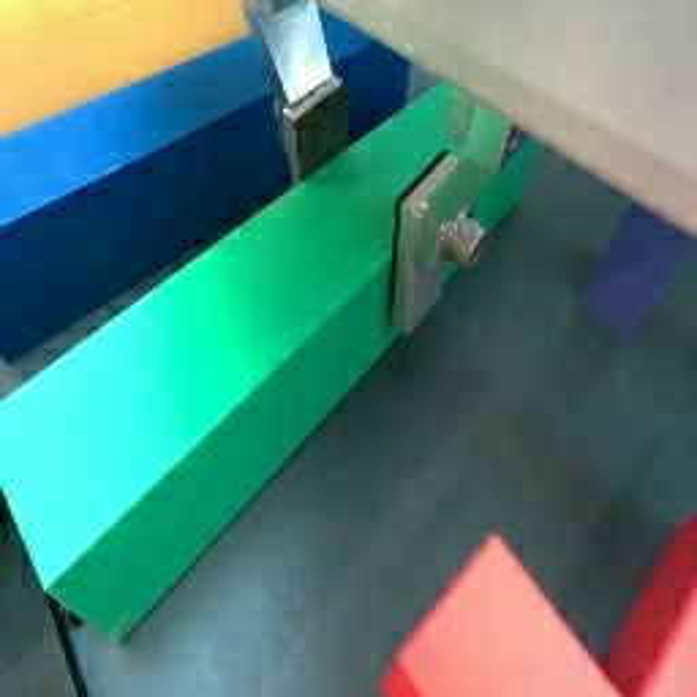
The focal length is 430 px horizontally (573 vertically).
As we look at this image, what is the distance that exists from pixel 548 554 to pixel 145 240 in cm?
15.6

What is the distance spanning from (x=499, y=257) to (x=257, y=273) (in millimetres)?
107

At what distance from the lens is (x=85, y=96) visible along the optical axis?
189mm

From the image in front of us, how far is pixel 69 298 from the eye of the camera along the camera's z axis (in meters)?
0.148

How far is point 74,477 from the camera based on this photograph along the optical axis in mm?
96

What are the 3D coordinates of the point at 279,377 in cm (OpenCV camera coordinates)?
(-1.7, 0.6, 11.6)

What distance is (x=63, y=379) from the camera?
0.354 feet

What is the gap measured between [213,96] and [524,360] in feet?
0.452

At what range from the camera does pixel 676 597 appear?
0.097 meters

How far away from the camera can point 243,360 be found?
0.372 feet

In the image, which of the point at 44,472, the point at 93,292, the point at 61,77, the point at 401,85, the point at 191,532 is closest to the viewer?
the point at 44,472

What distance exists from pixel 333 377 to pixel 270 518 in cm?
3.9

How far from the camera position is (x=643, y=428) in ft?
0.469

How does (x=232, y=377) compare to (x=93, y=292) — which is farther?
(x=93, y=292)

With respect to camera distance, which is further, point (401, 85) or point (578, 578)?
point (401, 85)

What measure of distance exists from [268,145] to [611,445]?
15.2cm

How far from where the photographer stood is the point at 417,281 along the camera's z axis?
0.137 m

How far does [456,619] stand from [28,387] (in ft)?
0.359

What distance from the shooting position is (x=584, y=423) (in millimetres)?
143

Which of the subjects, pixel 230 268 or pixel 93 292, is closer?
pixel 230 268

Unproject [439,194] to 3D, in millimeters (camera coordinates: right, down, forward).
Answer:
(28, -33, 120)

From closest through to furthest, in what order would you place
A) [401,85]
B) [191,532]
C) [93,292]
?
1. [191,532]
2. [93,292]
3. [401,85]

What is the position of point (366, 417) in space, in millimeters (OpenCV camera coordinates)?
(8, 17, 141)
